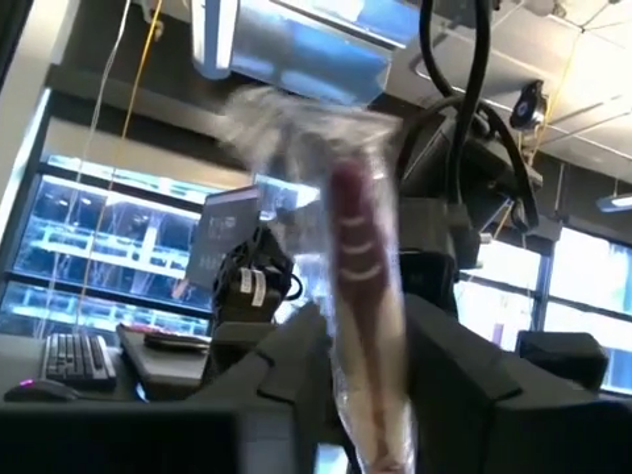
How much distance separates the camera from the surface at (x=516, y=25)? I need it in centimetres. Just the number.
276.0
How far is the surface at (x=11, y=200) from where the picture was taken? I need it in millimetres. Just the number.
3088
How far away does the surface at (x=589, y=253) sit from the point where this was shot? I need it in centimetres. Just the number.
404.4
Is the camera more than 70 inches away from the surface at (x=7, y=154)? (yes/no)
Yes.
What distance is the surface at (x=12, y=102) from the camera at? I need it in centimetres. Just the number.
296.5
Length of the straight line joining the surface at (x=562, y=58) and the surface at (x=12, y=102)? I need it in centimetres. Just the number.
381.3
